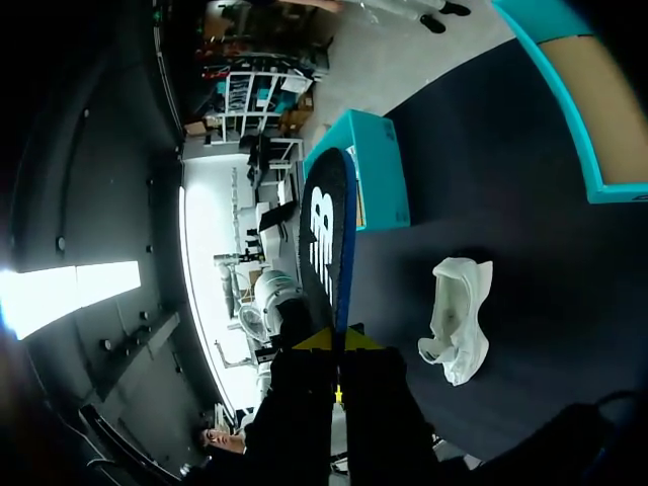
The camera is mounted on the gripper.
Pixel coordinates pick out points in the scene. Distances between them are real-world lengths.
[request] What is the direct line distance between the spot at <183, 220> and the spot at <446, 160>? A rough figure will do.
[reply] The Euclidean distance from the spot at <183, 220> to the spot at <446, 160> measures 4.8 meters.
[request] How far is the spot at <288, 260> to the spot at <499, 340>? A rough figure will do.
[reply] In the real scene, the spot at <288, 260> and the spot at <499, 340> are separated by 1.6 meters, point to point.
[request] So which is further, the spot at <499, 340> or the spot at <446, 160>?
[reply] Seen from the camera, of the spot at <499, 340> and the spot at <446, 160> the further one is the spot at <446, 160>.
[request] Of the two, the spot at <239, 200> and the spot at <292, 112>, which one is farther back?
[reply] From the camera's viewpoint, the farther of the spot at <239, 200> and the spot at <292, 112> is the spot at <239, 200>.
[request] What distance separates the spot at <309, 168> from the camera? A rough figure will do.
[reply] The estimated depth of the spot at <309, 168> from the camera is 0.7 meters.
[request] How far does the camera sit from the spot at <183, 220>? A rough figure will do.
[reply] In camera coordinates, the spot at <183, 220> has a depth of 3.6 meters.
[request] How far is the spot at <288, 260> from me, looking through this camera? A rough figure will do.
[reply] The z-distance from the camera to the spot at <288, 260> is 1.8 meters.
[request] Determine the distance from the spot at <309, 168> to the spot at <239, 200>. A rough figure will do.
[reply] The distance of the spot at <309, 168> from the spot at <239, 200> is about 3.8 meters.
